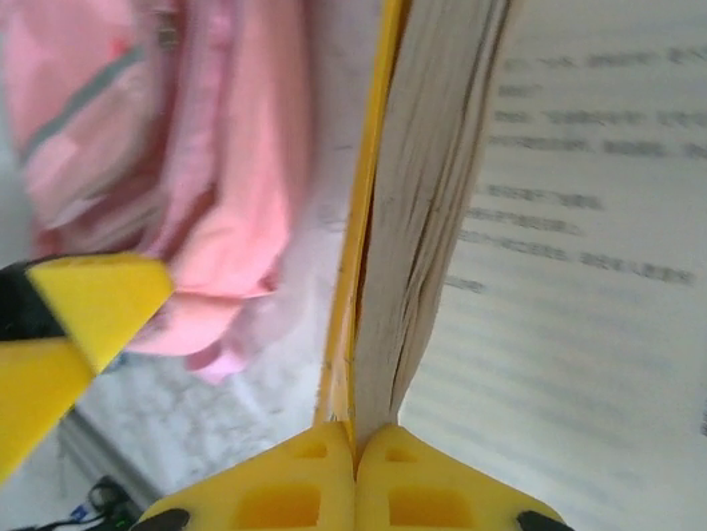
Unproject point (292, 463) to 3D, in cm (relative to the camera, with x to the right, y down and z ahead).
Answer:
(-0.9, 2.9, 7.7)

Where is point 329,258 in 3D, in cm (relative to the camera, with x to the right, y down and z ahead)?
(-1.3, -0.4, 27.7)

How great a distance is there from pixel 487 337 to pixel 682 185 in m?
0.088

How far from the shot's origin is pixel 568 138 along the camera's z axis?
0.581 ft

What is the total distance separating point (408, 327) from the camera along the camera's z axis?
0.093m

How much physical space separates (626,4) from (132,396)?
52.0cm

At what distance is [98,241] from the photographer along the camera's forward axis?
341mm

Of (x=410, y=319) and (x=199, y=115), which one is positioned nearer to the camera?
(x=410, y=319)

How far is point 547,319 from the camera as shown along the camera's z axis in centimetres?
19.0

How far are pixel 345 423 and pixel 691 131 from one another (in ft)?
0.437

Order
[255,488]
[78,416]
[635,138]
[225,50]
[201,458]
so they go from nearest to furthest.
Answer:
[255,488] → [635,138] → [225,50] → [201,458] → [78,416]

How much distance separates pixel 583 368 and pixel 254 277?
17.5cm

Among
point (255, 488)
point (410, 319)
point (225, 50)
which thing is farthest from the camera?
point (225, 50)

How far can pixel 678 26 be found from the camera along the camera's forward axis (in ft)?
0.491

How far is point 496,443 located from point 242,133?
0.567ft

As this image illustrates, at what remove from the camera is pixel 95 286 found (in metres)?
0.226

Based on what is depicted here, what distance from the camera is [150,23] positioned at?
250mm

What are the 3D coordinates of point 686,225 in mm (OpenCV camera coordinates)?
(98, -12, 154)

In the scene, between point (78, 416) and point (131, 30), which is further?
point (78, 416)

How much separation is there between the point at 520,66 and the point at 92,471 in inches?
27.38

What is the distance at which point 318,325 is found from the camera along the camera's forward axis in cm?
28.8

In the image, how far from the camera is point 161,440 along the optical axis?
1.564 feet

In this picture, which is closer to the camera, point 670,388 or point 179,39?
point 670,388
